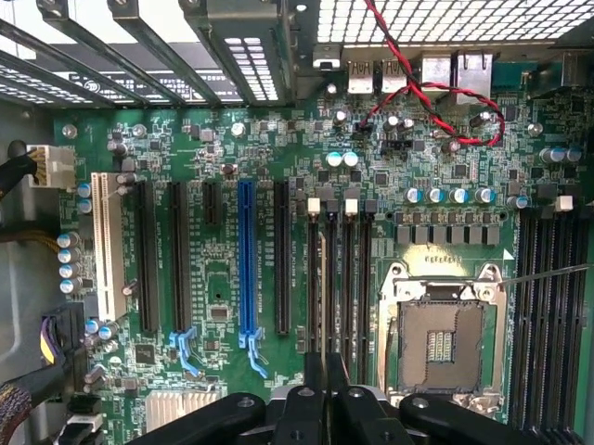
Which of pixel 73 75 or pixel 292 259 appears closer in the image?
pixel 73 75

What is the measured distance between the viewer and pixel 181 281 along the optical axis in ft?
0.70

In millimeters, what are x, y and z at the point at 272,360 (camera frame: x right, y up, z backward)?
(-15, -83, -226)

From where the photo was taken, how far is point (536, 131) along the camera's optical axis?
20.6cm

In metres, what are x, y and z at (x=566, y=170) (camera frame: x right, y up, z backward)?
(0.157, 0.033, -0.210)

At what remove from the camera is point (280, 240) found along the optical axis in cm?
21.3

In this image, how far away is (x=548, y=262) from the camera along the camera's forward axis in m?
0.21

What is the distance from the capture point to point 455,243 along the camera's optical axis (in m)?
0.21

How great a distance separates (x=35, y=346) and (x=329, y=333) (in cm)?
17.1

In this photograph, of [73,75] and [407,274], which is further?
[407,274]

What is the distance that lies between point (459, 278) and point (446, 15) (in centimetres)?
14.2

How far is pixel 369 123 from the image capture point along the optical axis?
0.19 metres

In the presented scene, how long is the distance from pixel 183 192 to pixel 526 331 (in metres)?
0.22

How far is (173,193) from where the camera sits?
0.684ft

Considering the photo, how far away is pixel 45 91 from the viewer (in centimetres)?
17.9

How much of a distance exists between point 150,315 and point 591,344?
0.872ft

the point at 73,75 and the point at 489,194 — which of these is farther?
the point at 489,194

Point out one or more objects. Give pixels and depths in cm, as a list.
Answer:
- CPU socket [445,338]: 22.1 cm
